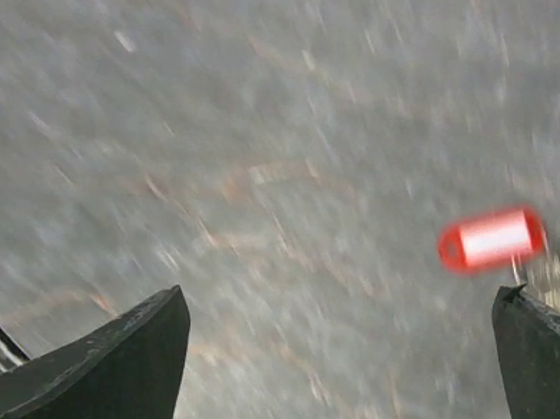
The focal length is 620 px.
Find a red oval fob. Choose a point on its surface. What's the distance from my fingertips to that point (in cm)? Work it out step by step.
Where the fingertips would meet: at (339, 302), depth ≈ 15.0 cm
Red oval fob: at (490, 240), depth ≈ 28.4 cm
Forward = object depth - fingertip depth = 28.4 - 15.0 = 13.4 cm
Right of the fingertips ≈ 6.8 cm
Down from the fingertips ≈ -1.3 cm
Straight-line distance = sqrt(forward^2 + right^2 + down^2) = sqrt(13.4^2 + 6.8^2 + (-1.3)^2) = 15.1 cm
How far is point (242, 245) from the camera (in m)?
0.31
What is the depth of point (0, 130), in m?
0.34
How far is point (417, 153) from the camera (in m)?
0.30
